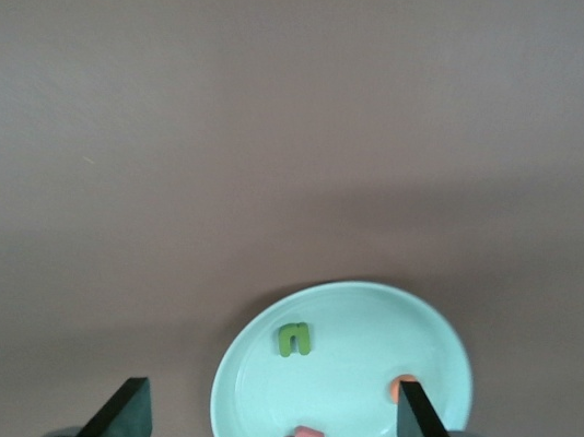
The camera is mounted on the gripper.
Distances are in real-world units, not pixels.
From pixel x=534, y=182 to pixel x=521, y=123 it is 4.6 centimetres.
Pixel x=512, y=108 appears at a camera distance of 30.5 centimetres.
The Euclidean distance from pixel x=512, y=108 to pixel x=293, y=331 measures 23.0 centimetres.
